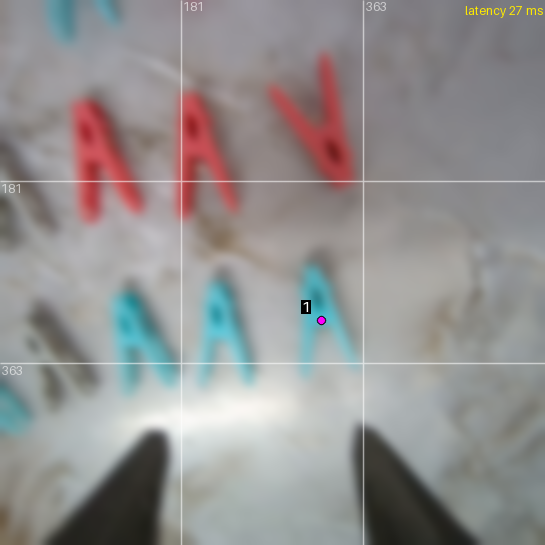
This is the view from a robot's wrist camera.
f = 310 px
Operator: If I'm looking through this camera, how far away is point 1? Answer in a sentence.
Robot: Point 1 sits 15.6 centimeters from the camera.
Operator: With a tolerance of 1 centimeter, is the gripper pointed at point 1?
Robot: no
